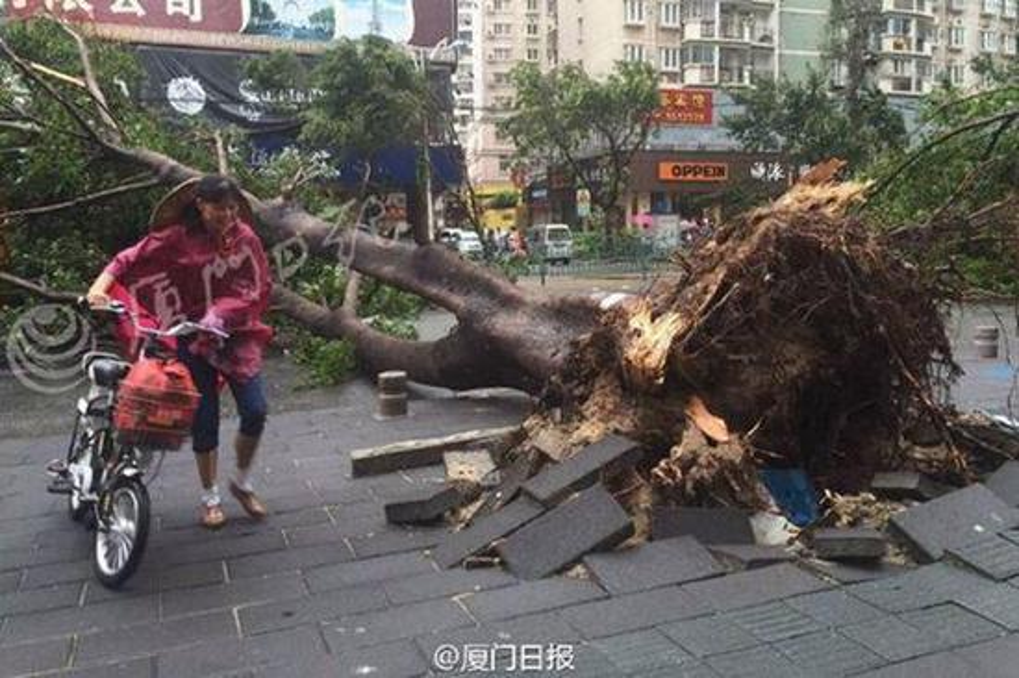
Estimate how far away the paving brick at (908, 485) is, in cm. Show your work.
Edge pixels: (870, 484), (946, 490)
Physical span ≈ 34.3 cm
Span in the image = √((946 - 870)² + (490 - 484)²) = 76 px
Focal length ≈ 980 px
Depth = focal length · physical span / span in the image = 980 · 34.3 / 76 = 442.3 cm
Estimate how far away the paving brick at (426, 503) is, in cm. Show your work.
Edge pixels: (383, 512), (469, 485)
Physical span ≈ 41.6 cm
Span in the image = √((469 - 383)² + (512 - 485)²) = 90 px
Depth = focal length · physical span / span in the image = 980 · 41.6 / 90 = 453.0 cm
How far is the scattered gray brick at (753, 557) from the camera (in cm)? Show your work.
Edge pixels: (714, 555), (797, 555)
Physical span ≈ 32.5 cm
Span in the image = 797 - 714 = 83 px
Depth = focal length · physical span / span in the image = 980 · 32.5 / 83 = 383.7 cm
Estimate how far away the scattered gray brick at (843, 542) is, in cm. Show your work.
Edge pixels: (809, 544), (887, 544)
Physical span ≈ 30.2 cm
Span in the image = 887 - 809 = 78 px
Depth = focal length · physical span / span in the image = 980 · 30.2 / 78 = 379.4 cm
